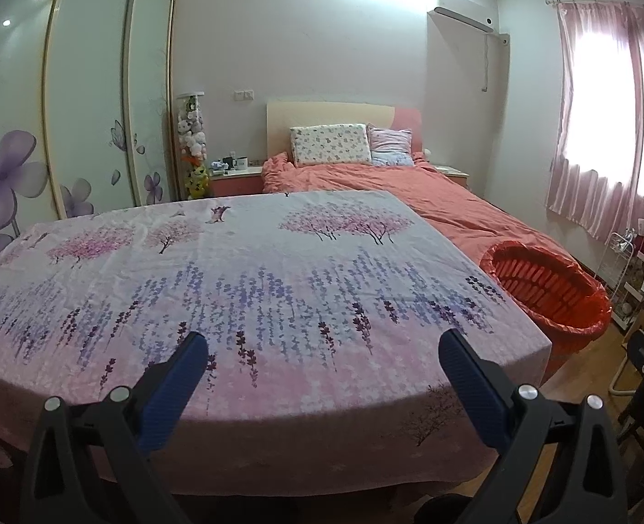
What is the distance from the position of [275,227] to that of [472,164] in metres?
3.115

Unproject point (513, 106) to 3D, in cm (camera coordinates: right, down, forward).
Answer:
(213.5, -173.4, 222.5)

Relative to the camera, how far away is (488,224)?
125.4 cm

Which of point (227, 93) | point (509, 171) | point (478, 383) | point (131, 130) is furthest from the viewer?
point (509, 171)

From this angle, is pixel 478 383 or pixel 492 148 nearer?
pixel 478 383

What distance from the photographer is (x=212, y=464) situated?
189 mm

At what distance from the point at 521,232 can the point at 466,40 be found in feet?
8.102

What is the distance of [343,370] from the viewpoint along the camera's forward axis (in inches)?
9.35

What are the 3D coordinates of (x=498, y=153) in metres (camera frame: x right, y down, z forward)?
(2.076, -1.269, 2.650)

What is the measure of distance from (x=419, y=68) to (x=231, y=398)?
2998mm

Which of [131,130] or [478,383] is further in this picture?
[131,130]

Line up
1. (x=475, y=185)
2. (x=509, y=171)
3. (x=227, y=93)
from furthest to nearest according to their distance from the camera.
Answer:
(x=475, y=185)
(x=509, y=171)
(x=227, y=93)

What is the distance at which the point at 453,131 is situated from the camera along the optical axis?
255.2cm

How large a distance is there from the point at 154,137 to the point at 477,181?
337.1 cm

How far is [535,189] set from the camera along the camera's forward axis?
221.8 cm

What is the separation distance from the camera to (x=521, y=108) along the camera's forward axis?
2.126 meters

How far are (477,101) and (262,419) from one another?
3423 mm

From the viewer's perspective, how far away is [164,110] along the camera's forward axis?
5.988 feet

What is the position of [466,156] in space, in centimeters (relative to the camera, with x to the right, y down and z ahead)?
(162.9, -119.6, 271.7)

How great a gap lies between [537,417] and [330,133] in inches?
94.22

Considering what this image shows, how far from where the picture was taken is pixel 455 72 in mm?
2221

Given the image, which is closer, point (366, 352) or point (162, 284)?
point (366, 352)

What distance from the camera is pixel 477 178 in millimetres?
2885
